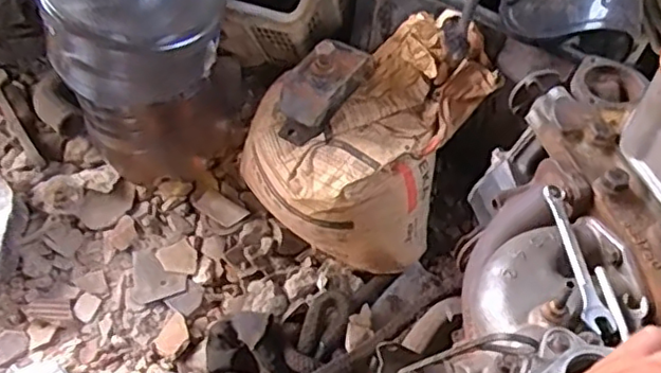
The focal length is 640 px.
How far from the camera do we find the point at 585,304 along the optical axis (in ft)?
1.546

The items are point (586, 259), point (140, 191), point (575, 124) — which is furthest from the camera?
point (140, 191)

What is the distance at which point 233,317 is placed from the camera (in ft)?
3.218

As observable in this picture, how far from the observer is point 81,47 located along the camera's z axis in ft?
3.086

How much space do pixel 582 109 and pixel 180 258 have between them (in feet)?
2.429

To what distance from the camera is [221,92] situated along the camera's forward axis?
1.298m

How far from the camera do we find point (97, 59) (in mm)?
945

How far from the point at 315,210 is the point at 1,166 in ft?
2.233

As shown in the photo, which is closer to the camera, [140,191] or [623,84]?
[623,84]

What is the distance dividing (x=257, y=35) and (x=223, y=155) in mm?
229

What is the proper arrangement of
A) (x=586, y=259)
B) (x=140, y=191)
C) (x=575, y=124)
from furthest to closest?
(x=140, y=191) → (x=575, y=124) → (x=586, y=259)

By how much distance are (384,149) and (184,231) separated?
0.415m

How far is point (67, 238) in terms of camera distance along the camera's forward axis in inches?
44.78

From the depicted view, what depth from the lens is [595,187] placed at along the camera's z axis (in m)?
0.537

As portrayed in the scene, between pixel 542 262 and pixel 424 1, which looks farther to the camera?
pixel 424 1

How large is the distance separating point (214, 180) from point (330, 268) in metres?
0.289

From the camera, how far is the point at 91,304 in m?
1.072

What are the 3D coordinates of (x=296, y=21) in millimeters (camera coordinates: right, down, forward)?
(-58, -281, 1114)

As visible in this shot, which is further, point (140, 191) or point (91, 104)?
point (140, 191)

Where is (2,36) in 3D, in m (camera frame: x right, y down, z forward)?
(-0.645, -0.294, 1.292)

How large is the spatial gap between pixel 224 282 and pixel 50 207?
0.344 m

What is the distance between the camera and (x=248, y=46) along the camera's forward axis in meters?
1.252

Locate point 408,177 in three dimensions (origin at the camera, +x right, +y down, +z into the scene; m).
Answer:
(0.116, -0.013, 0.947)
